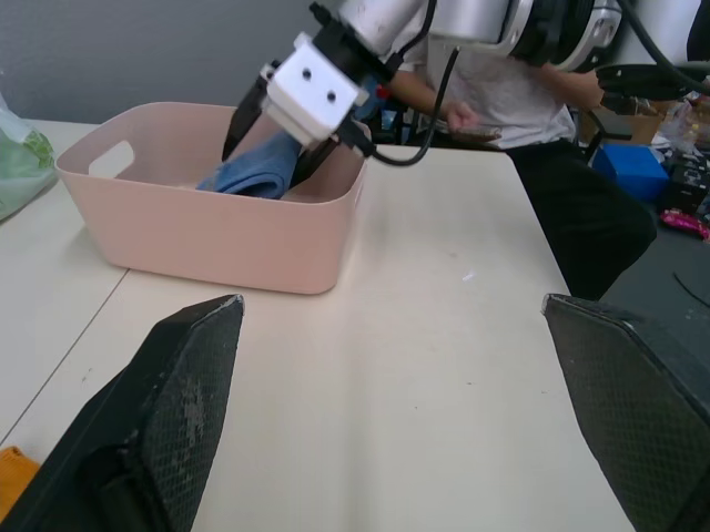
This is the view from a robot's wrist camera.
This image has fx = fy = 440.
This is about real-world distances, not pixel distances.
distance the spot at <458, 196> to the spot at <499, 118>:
55.5 cm.
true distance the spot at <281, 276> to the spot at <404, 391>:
12.5 cm.
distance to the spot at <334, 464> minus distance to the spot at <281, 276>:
-8.3 cm.
